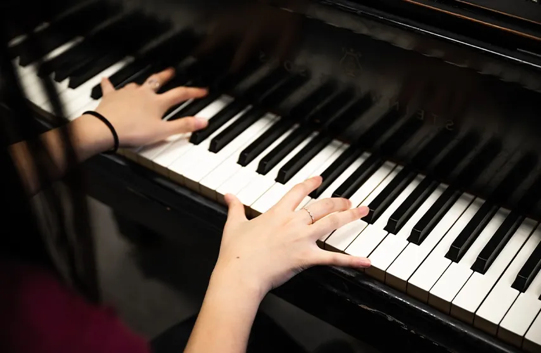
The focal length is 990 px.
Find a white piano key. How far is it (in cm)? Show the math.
Position in the image: (439, 257)
Edge pixels: (413, 296), (477, 199)
Apparent size = √((477 − 413)² + (296 − 199)²) = 116 px
True size ≈ 12.2 cm
Depth = focal length × true size / apparent size = 990 × 12.2 / 116 = 104.1 cm
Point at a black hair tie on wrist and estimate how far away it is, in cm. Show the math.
Position in the image: (110, 128)
Edge pixels: (92, 110), (118, 149)
Apparent size = √((118 − 92)² + (149 − 110)²) = 47 px
True size ≈ 5.8 cm
Depth = focal length × true size / apparent size = 990 × 5.8 / 47 = 122.2 cm
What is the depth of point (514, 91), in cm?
101.2
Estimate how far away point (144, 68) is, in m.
1.334
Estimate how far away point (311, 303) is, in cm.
111.1
